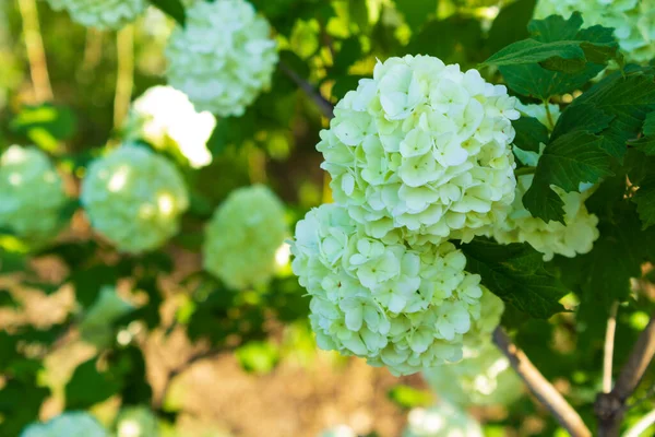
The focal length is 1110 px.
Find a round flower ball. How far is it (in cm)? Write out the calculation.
Pixel: (421, 150)
Endpoints: (321, 137), (513, 163)
Span in pixels = sqrt((513 - 321)^2 + (163 - 137)^2) = 194 px
Actual span: about 6.8 cm
Distance from the camera = focal length * actual span / span in pixels = 1110 * 6.8 / 194 = 38.9 cm
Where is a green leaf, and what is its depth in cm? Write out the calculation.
Pixel: (556, 80)
Endpoints: (510, 87), (611, 30)
Span in pixels = sqrt((611 - 510)^2 + (87 - 30)^2) = 116 px
Actual span: about 4.6 cm
Distance from the camera = focal length * actual span / span in pixels = 1110 * 4.6 / 116 = 44.0 cm
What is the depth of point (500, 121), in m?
0.389
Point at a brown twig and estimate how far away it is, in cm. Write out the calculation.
Pixel: (609, 347)
Endpoints: (605, 392), (615, 302)
Span in pixels = sqrt((615 - 605)^2 + (392 - 302)^2) = 91 px
Actual span: about 4.2 cm
Distance from the camera = focal length * actual span / span in pixels = 1110 * 4.2 / 91 = 51.2 cm
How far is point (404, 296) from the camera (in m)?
0.398
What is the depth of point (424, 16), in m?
0.540
